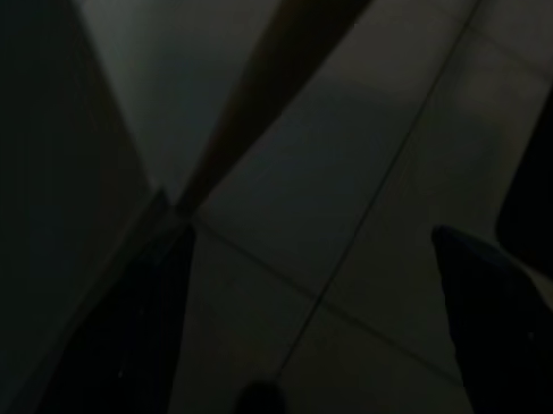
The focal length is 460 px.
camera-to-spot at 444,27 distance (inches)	32.5
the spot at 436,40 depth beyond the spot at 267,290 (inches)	6.1
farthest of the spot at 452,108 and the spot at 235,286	spot at 452,108
